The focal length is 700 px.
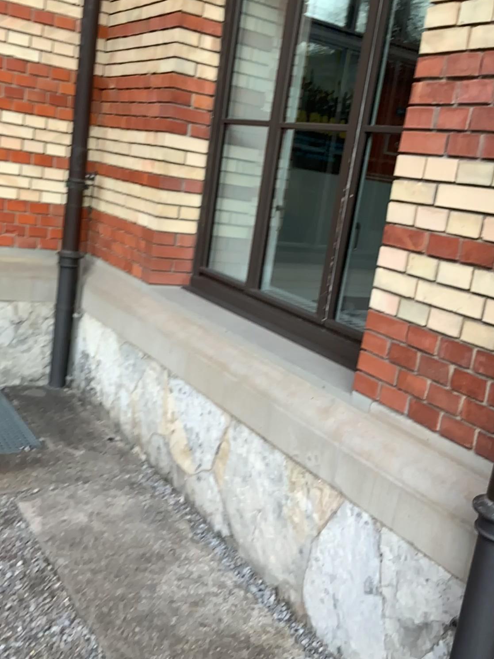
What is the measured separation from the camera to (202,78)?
3.56 meters

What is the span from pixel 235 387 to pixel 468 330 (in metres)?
1.15

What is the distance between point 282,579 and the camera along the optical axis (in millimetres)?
2595

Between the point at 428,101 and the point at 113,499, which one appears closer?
the point at 428,101

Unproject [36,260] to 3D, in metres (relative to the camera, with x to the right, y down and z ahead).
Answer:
(-1.27, -0.41, 4.30)

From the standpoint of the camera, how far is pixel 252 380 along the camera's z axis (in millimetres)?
2784

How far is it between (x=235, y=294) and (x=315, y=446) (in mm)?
1292

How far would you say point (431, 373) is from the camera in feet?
6.85

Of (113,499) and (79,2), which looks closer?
(113,499)

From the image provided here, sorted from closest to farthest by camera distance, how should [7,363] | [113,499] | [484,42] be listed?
[484,42] < [113,499] < [7,363]

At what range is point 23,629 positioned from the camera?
2.25 m

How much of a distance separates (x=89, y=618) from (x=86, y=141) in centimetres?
292

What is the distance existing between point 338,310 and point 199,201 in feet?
3.85

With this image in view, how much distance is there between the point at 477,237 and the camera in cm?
193

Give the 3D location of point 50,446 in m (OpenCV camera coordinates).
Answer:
(-0.99, 0.59, 3.58)

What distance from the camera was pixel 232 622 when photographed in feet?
7.80

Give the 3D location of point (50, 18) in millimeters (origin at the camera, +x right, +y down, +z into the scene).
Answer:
(-1112, -1757, 4036)

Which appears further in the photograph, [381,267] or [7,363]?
[7,363]

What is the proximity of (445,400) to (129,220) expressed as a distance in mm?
2540

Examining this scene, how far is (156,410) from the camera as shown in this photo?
3.52 meters

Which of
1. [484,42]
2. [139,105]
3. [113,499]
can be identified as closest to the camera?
[484,42]

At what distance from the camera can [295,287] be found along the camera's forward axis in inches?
127

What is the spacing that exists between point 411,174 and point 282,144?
45.7 inches
